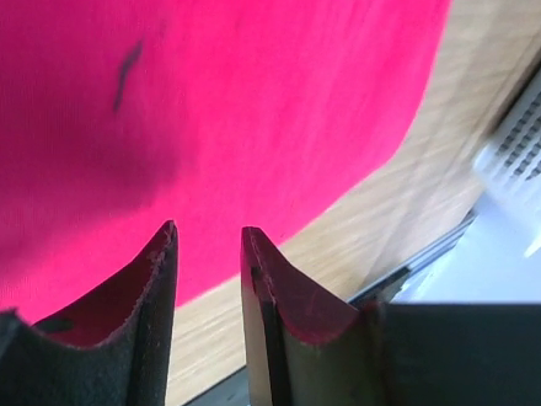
excess range of point <279, 74> relative to the red shirt seen at <135, 58>: 4.7 centimeters
point <248, 110> observed depth: 16.5 centimeters
depth to point <428, 102>: 35.9 centimeters
spatial distance point <279, 74> to the red shirt seen at <135, 58>: 6.0 centimeters
farther from camera (point <285, 0> vs point <497, 287>): Point <497, 287>
sensor-to-point <283, 94> distance: 17.3 centimeters
point <165, 165> camera distance: 15.3 centimeters
